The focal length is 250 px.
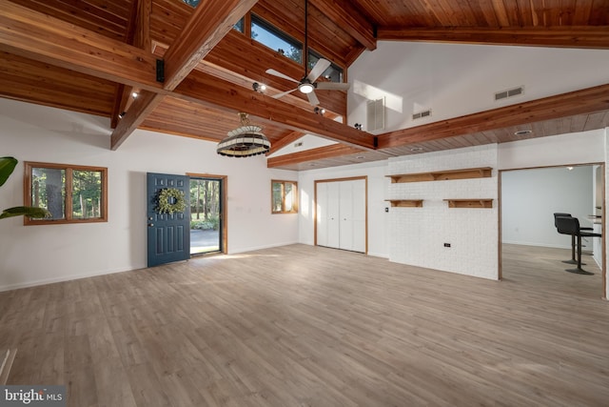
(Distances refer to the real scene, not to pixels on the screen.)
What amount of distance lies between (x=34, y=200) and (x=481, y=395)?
22.7 feet

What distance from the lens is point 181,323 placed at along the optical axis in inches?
117

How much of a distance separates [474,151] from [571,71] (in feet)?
5.83

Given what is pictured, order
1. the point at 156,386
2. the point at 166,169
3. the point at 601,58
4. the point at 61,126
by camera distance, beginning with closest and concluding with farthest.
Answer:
the point at 156,386 → the point at 601,58 → the point at 61,126 → the point at 166,169

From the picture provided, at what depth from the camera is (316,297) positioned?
12.3 ft

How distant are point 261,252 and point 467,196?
5.30 metres

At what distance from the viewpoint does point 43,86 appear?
4.33 meters

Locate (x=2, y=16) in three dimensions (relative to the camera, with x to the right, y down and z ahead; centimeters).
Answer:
(-220, -136, 180)

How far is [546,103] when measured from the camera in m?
3.43

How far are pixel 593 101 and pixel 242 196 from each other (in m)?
6.94

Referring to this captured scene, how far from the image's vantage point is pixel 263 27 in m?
4.90

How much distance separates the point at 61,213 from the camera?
469 cm

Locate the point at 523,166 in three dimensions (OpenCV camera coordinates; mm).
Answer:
(4032, -682, 4531)

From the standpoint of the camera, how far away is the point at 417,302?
11.7ft

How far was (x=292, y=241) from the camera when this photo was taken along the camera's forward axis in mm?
8617

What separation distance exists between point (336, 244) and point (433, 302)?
4.17 meters

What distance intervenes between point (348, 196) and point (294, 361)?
5.55m

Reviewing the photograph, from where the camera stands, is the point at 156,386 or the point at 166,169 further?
the point at 166,169

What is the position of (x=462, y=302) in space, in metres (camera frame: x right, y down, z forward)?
(2.30, 1.44, 3.58)

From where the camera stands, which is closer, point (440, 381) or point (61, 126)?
point (440, 381)

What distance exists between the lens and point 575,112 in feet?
10.7

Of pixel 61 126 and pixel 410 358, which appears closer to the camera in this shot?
pixel 410 358

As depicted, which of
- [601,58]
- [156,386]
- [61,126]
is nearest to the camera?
[156,386]
